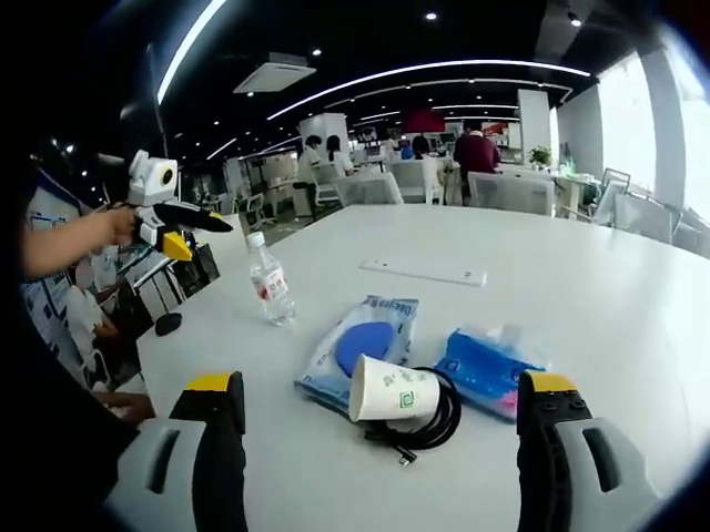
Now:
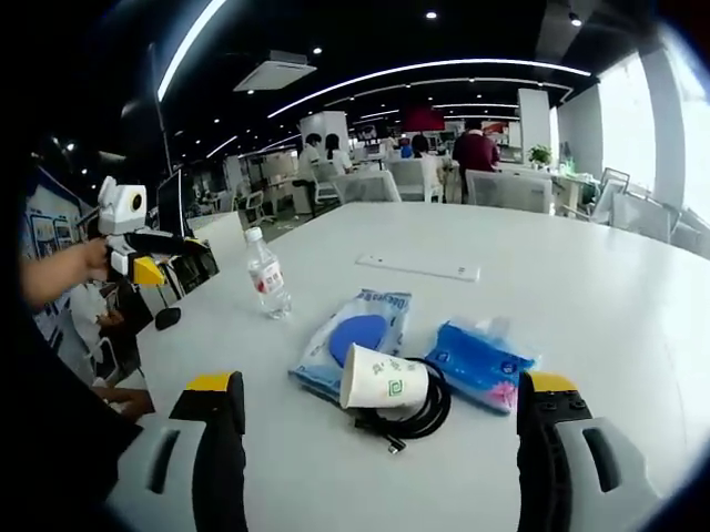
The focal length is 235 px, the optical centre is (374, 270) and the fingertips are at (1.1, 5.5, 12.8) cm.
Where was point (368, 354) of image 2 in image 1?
[378, 365]
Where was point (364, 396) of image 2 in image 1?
[375, 408]
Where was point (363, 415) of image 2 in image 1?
[373, 426]
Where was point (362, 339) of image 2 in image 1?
[369, 348]
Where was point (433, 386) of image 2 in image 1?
[444, 396]
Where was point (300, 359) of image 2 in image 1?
[305, 369]
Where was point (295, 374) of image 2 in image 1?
[301, 384]
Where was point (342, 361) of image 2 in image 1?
[349, 371]
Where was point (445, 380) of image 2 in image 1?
[456, 390]
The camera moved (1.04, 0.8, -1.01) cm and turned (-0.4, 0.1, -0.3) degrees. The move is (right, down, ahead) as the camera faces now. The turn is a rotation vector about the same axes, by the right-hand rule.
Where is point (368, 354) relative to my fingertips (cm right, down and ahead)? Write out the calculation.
Match in image 1: (378, 365)
Lens distortion: too large to triangulate
Estimated depth ≈ 24.0 cm
Right of the camera ≈ -0.7 cm
Down from the camera ≈ 9.0 cm
Offset = (right, down, depth) − fingertips = (-0.7, 9.0, 24.0) − (1.1, 5.5, 12.8) = (-1.8, 3.5, 11.2) cm
Would the fingertips close on that exact spot? no
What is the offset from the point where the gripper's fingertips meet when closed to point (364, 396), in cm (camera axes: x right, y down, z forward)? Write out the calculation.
Match in image 1: (375, 408)
Lens distortion: too large to triangulate
Estimated depth ≈ 22.2 cm
Right of the camera ≈ -1.1 cm
Down from the camera ≈ 13.3 cm
Offset = (right, down, depth) − fingertips = (-1.1, 13.3, 22.2) − (1.1, 5.5, 12.8) = (-2.2, 7.8, 9.4) cm
Would the fingertips close on that exact spot? no
